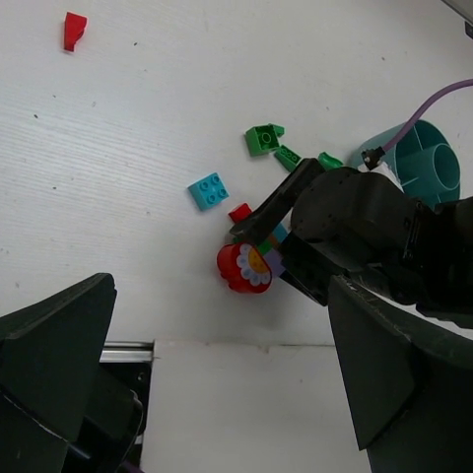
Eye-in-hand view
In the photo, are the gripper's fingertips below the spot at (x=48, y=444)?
No.
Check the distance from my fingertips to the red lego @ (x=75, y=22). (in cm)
Approximately 36.4 cm.
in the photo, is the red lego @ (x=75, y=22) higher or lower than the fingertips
Higher.
